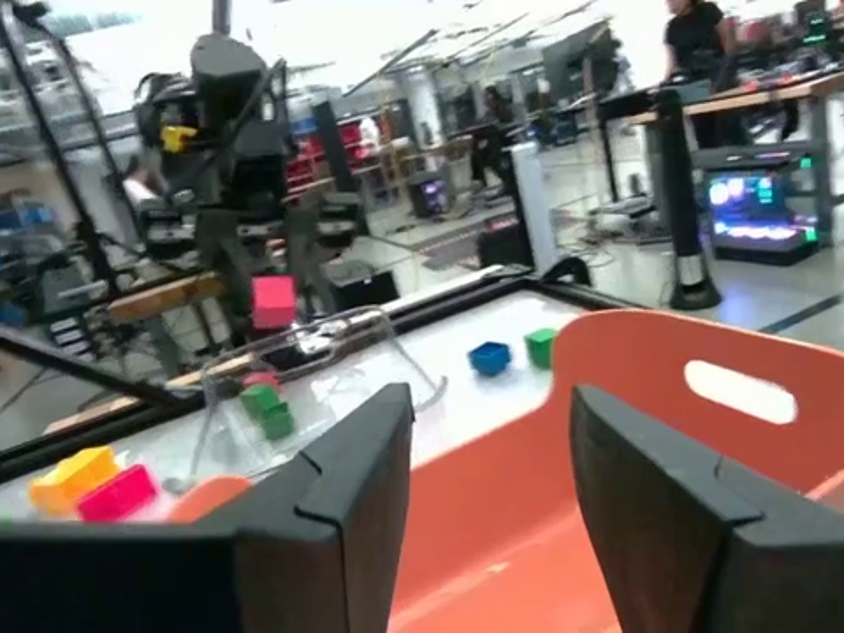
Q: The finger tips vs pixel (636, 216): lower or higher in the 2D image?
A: lower
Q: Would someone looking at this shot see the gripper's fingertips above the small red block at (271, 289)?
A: no
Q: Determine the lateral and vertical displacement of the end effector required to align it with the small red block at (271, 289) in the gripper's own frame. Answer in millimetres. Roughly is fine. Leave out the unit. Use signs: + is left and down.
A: (140, 78)
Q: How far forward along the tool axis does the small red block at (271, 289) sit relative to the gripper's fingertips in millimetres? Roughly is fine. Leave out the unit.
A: 324
